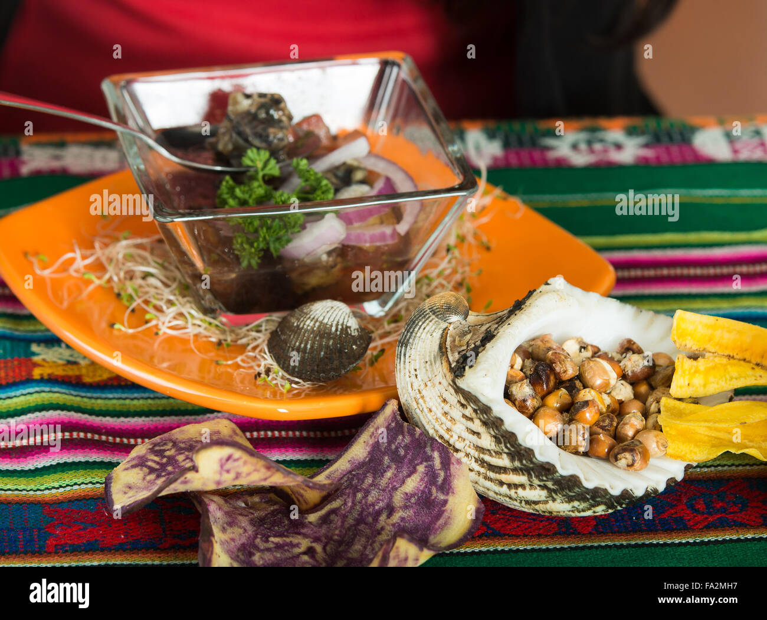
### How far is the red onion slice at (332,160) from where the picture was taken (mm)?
481 millimeters

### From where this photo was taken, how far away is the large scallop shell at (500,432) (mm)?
366 millimeters

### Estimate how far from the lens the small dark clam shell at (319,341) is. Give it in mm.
416 millimeters

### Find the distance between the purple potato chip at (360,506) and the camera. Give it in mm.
368 millimeters

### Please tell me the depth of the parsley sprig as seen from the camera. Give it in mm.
449 millimeters

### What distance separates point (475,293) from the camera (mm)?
484 millimeters

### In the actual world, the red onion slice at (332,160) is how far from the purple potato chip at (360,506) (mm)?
169 millimeters

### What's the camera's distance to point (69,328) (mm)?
434 millimeters

